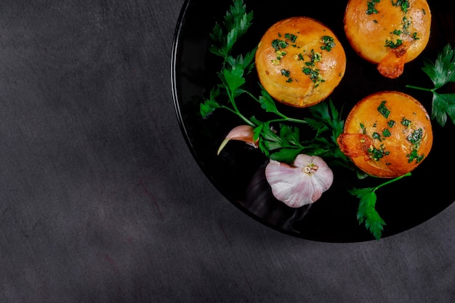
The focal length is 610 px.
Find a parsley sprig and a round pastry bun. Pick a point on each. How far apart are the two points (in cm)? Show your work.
Parsley sprig: pixel (370, 208), depth ≈ 51.1 cm
Round pastry bun: pixel (387, 134), depth ≈ 48.4 cm
Difference in the image plane ≈ 6.2 cm
Depth difference = 51.1 − 48.4 = 2.7 cm
Straight-line distance = √(difference in the image plane² + depth difference²) = √(6.2² + 2.7²) = 6.8 cm
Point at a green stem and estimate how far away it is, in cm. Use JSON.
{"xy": [391, 181], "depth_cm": 51.1}
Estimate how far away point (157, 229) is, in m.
0.59
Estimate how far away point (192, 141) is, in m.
0.51
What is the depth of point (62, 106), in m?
0.58
